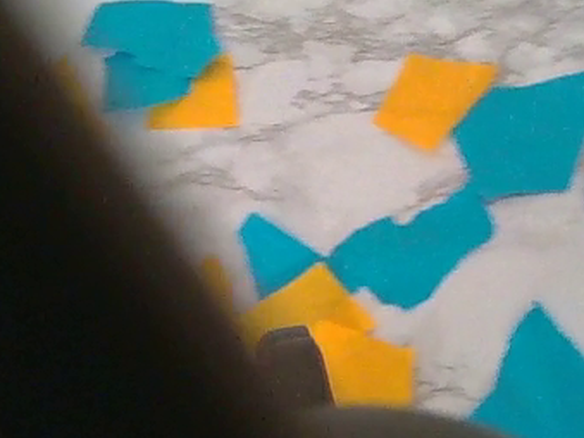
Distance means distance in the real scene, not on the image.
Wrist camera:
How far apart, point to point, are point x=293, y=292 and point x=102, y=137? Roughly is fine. 15 cm
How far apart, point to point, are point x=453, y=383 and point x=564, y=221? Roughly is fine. 9 cm
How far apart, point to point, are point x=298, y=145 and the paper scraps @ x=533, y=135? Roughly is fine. 12 cm
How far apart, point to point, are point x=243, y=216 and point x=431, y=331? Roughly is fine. 11 cm
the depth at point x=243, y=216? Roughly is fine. 35 cm
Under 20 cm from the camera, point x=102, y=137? No
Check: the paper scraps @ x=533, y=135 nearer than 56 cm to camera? Yes
